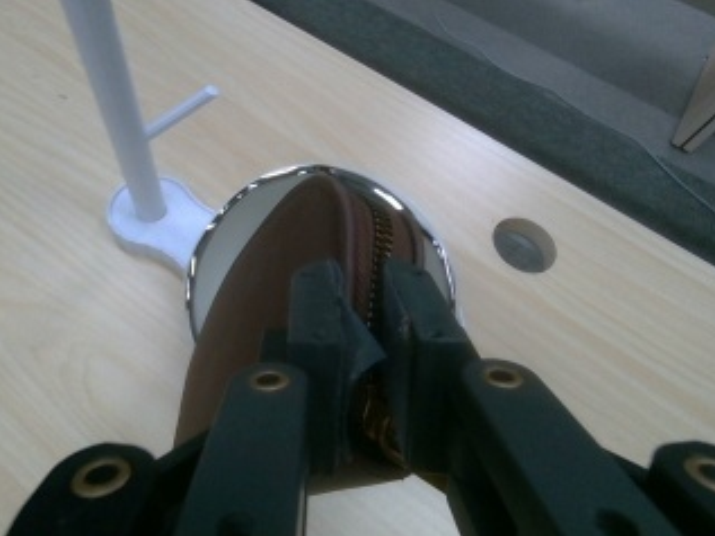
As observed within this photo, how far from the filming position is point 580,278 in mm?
385

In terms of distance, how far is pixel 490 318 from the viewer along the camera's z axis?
352 millimetres

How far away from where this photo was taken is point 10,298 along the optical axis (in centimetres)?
28.6

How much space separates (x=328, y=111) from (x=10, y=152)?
24.9 cm

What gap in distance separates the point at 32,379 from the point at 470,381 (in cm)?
28.5

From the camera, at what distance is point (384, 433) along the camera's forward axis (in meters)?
0.095

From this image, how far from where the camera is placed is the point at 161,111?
0.383 metres

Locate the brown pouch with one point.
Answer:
(251, 293)

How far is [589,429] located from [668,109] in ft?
5.821

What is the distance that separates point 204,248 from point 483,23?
182.9 centimetres

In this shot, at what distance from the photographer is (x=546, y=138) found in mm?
1532

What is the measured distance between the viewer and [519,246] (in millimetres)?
398

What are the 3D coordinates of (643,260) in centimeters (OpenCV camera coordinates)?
(22.5, -0.6, 40.7)

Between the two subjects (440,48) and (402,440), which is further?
(440,48)

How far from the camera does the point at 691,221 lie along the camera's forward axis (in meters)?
1.473

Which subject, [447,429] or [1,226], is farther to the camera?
[1,226]

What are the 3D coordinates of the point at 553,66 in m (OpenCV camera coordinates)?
(0.661, -0.685, 1.721)

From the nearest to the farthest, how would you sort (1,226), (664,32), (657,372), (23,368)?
(23,368) < (1,226) < (657,372) < (664,32)
